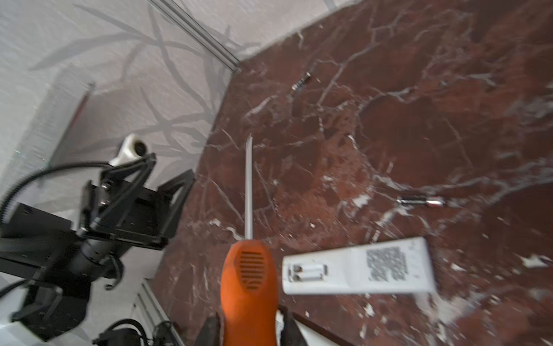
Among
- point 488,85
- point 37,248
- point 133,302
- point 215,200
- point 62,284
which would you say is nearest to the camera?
point 37,248

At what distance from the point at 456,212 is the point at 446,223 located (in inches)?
0.55

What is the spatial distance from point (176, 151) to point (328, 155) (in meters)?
0.54

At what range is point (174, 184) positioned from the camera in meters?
0.29

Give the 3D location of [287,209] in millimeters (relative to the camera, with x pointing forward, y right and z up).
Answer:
(427, 15, -60)

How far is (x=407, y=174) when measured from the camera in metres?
0.32

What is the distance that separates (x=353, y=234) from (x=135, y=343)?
415mm

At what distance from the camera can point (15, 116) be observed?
0.51 m

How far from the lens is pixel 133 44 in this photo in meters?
0.67

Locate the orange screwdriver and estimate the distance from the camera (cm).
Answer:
[247,288], 8.6 cm

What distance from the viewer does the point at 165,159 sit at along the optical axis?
0.75 meters

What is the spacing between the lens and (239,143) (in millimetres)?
622

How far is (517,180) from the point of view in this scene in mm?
253

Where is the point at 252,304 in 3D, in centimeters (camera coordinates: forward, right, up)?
(8.2, -0.9, -4.2)

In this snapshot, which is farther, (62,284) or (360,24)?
(360,24)

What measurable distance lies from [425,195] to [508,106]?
10.9cm

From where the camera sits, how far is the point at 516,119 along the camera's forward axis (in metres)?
0.27

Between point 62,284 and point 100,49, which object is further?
point 100,49
